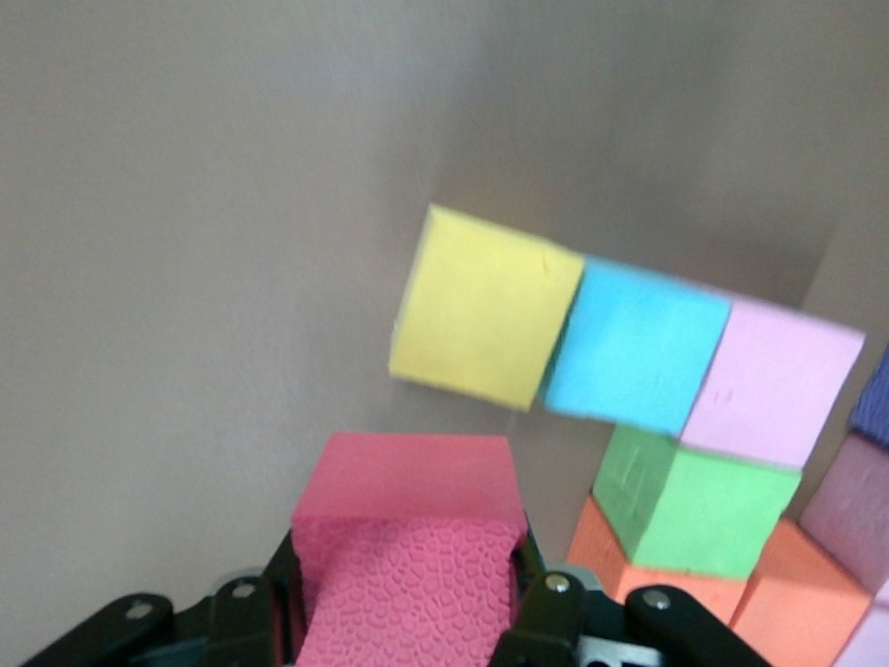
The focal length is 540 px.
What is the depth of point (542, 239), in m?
0.26
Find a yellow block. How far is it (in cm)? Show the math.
Pixel: (485, 307)
Endpoints: (408, 288), (558, 336)
Apparent size = sqrt((558 - 408)^2 + (336 - 288)^2) = 157 px
Physical size ≈ 6.0 cm
Distance = focal length * physical size / apparent size = 540 * 6.0 / 157 = 20.6 cm
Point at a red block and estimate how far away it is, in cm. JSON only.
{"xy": [406, 549], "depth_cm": 13.0}
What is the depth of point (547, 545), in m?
0.31
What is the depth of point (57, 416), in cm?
27.1
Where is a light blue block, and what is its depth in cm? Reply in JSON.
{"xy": [635, 346], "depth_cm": 20.9}
